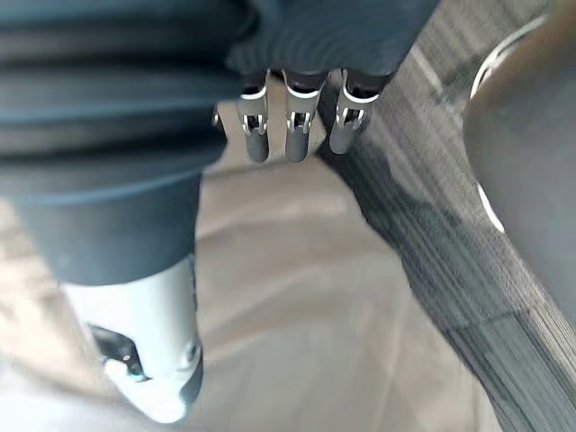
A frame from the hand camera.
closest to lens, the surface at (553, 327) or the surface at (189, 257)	The surface at (189, 257).
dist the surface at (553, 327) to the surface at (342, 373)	52.7 cm.
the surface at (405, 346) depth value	34.1 cm.
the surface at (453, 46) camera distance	46.8 cm.
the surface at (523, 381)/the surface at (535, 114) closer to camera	The surface at (535, 114).
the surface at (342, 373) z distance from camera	26.4 cm.
